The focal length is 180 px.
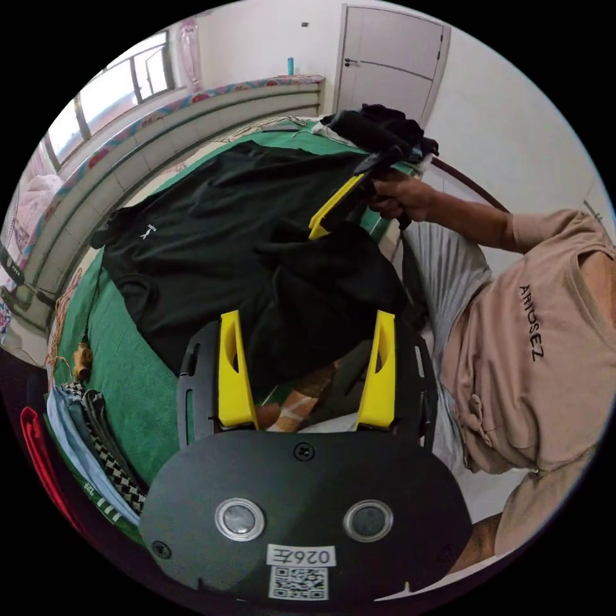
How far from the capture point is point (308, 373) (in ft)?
0.780

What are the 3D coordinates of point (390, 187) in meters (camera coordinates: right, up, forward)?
(0.101, 0.162, 0.187)

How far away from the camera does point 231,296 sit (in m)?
0.258

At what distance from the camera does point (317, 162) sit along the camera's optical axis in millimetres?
397

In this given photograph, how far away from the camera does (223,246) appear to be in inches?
11.22

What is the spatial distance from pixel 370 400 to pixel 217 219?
0.399 meters

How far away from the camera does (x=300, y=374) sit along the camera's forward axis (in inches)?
9.22

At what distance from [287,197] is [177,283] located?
283 mm

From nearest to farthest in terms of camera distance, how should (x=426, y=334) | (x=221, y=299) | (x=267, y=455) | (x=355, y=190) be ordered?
(x=267, y=455)
(x=355, y=190)
(x=221, y=299)
(x=426, y=334)

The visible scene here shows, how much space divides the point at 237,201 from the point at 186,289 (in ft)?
0.738

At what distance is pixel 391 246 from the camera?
1.148 ft

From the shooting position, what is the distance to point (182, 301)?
0.250 metres

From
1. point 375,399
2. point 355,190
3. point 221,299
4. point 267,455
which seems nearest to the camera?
point 267,455

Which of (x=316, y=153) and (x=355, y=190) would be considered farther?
(x=316, y=153)

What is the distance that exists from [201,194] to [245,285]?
31.1 centimetres

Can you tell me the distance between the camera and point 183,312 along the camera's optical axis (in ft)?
0.801

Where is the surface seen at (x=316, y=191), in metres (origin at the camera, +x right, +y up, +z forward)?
(0.010, 0.279, 0.360)

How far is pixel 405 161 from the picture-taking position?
1.537 feet

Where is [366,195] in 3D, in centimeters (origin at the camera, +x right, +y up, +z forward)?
(6.7, 14.6, 19.1)

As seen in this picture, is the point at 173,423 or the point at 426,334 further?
the point at 426,334

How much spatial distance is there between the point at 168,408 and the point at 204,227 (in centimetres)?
33.7

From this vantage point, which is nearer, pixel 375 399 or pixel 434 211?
pixel 375 399

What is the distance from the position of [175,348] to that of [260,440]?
0.269 m
